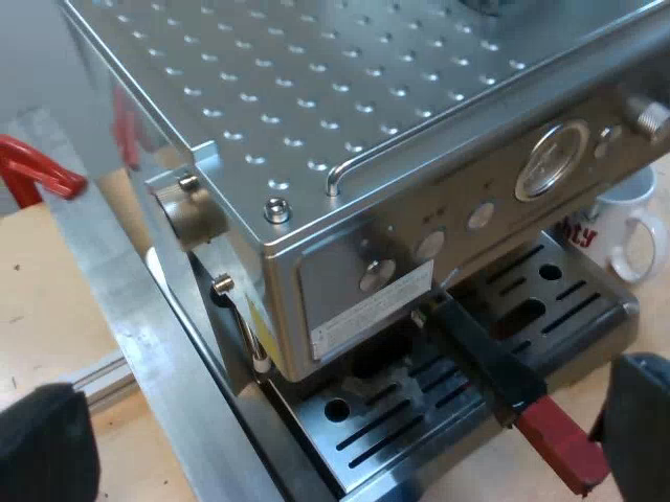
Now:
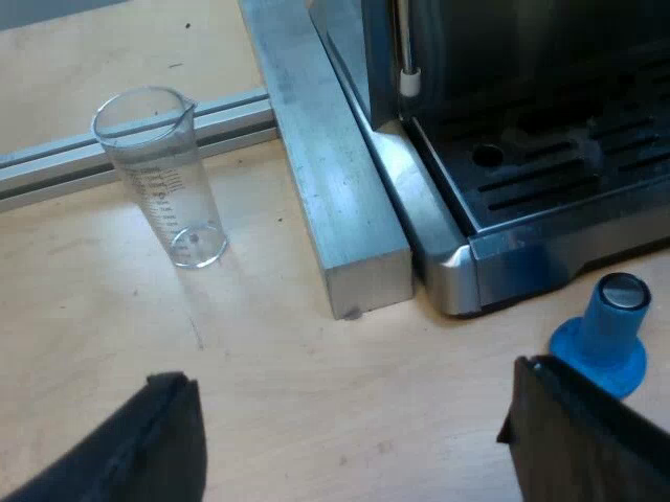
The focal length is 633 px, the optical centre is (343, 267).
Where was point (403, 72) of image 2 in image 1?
[255, 358]
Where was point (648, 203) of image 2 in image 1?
[462, 433]
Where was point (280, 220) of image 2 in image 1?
[165, 482]
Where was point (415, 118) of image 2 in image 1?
[270, 380]
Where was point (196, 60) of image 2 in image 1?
[36, 307]
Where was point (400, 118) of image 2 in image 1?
[257, 381]
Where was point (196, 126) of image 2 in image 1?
hidden
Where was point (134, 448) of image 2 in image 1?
on the gripper
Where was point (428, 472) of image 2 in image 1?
out of view
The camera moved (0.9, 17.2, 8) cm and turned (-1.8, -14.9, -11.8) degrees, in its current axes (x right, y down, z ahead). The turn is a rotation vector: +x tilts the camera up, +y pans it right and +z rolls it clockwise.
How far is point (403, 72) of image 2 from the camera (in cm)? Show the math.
In image 1: (255, 358)
Lens distortion: small
Corrected for the turn = (255, 358) rotated by (1.8, 14.9, 11.8) degrees = (405, 335)
Parallax in y = 335 − 72 = 263 px
Pixels from centre = 335 − 267 = 68 px
Depth = (focal length × move down − pixels from centre × move ahead) / parallax = (633 × 17.2 − 68 × 8) / 263 = (10887.6 − 544) / 263 = 10343.6 / 263 = 39.3 cm
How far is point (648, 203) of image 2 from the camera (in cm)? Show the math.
In image 1: (462, 433)
Lens distortion: small
Corrected for the turn = (462, 433) rotated by (1.8, 14.9, 11.8) degrees = (604, 464)
Parallax in y = 464 − 203 = 261 px
Pixels from centre = 464 − 267 = 197 px
Depth = (focal length × move down − pixels from centre × move ahead) / parallax = (633 × 17.2 − 197 × 8) / 261 = (10887.6 − 1576) / 261 = 9311.6 / 261 = 35.7 cm
